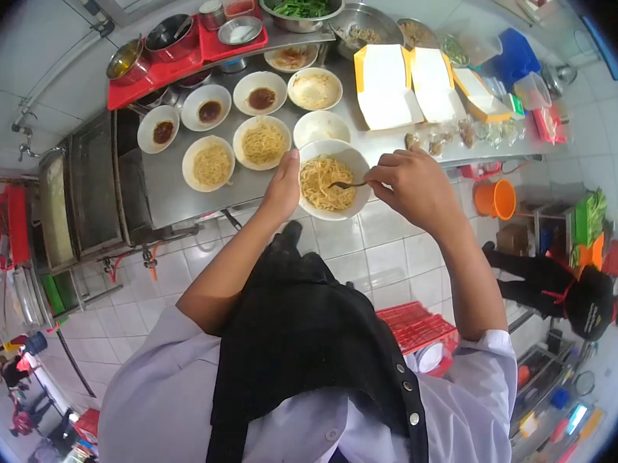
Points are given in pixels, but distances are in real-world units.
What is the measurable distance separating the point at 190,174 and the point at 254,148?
19.8 centimetres

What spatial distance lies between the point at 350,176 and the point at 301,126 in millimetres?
280

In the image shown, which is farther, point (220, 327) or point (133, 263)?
point (133, 263)

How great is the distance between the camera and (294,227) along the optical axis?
153.9cm

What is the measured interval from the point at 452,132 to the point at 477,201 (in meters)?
1.29

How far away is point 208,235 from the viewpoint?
1.53 meters

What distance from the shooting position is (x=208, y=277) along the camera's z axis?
0.38 m

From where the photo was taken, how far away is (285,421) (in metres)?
0.16

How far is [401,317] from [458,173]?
1167 millimetres

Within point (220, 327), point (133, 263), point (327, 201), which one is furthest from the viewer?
point (133, 263)

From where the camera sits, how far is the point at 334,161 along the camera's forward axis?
0.46 meters

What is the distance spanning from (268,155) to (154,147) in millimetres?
360

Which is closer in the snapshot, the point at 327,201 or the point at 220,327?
the point at 220,327

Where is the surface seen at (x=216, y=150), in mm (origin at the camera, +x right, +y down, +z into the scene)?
(-254, -227, 599)

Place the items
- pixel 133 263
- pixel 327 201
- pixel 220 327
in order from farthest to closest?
pixel 133 263, pixel 327 201, pixel 220 327

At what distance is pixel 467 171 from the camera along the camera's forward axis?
1540mm

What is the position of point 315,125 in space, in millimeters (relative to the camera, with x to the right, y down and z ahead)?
(20, -306, 636)

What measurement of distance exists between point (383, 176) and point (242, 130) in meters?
0.44

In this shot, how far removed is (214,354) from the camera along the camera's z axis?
0.766ft

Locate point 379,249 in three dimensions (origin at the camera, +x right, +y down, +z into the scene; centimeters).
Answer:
(48.7, 12.1, 158.3)

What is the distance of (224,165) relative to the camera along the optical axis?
2.018 ft

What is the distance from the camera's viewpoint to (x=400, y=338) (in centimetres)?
119.7
